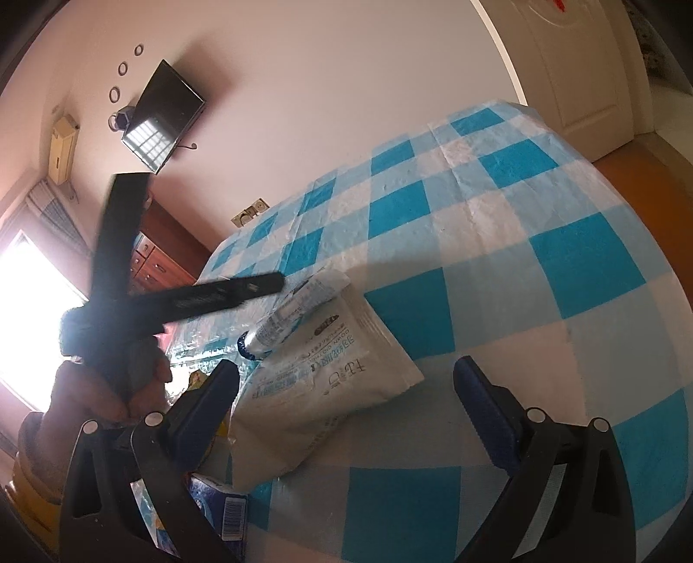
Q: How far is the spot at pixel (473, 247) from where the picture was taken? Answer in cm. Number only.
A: 15.2
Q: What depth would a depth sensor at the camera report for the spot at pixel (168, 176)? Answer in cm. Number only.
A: 147.0
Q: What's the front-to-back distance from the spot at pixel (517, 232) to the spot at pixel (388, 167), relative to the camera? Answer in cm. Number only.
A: 14.3
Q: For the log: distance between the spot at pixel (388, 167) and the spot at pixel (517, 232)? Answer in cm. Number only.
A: 18.5
